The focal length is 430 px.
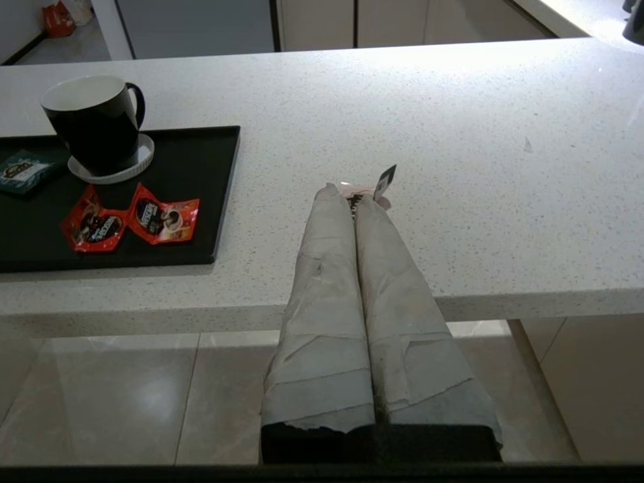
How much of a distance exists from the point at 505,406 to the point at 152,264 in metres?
1.120

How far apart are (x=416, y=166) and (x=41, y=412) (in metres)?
1.297

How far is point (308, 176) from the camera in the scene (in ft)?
1.670

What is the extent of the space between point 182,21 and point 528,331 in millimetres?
1779

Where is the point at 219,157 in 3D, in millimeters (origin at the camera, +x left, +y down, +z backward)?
(129, -105, -541)

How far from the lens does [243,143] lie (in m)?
0.569

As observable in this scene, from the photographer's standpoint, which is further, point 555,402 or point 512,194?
point 555,402

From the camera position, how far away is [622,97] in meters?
0.626

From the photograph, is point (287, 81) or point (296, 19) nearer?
point (287, 81)

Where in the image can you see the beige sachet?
[377,184]

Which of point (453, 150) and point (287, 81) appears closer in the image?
point (453, 150)

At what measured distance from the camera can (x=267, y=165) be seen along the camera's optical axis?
20.81 inches

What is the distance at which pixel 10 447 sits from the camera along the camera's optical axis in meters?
1.155

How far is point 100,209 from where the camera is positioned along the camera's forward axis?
17.83 inches

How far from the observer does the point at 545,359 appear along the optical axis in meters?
1.199

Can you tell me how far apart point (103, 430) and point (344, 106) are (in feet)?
3.637

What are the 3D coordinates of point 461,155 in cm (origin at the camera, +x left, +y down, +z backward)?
(-16.8, -10.4, -52.7)

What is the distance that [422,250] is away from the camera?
41.4cm
